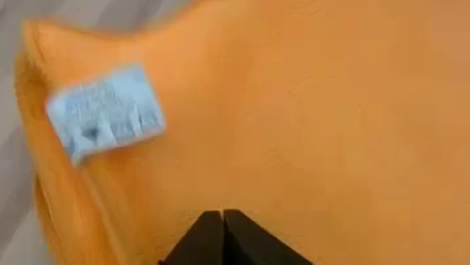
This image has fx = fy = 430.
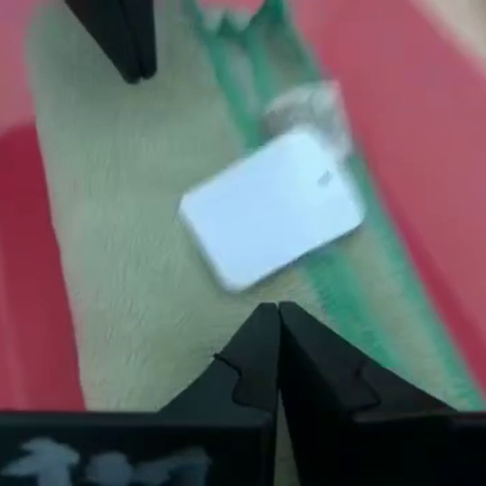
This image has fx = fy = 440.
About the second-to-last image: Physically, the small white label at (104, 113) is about 3cm in length.
